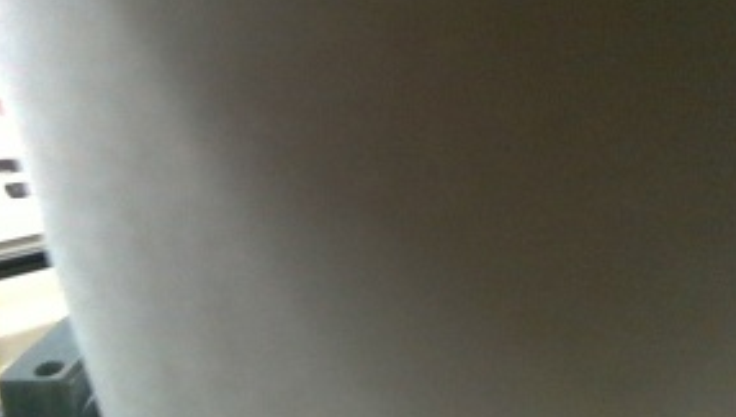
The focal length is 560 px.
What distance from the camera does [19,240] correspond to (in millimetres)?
1181

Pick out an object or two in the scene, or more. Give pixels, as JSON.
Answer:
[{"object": "cup wall", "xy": [492, 248]}]

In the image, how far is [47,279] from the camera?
1.423 metres

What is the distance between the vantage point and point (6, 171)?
1.583m

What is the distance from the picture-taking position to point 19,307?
1.383 m
